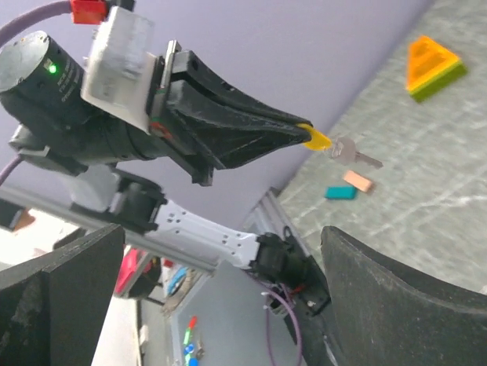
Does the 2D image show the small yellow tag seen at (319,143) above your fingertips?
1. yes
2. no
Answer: 1
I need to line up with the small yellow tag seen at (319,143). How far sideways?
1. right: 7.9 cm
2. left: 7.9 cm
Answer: 1
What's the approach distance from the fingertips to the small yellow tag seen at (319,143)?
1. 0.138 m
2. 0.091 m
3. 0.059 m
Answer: 1
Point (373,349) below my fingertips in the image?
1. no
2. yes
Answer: 2
